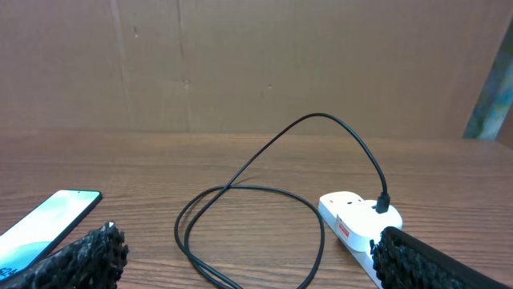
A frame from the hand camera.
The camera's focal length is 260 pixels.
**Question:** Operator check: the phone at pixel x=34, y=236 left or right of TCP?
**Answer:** left

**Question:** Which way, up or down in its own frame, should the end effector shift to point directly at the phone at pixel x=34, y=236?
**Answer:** down

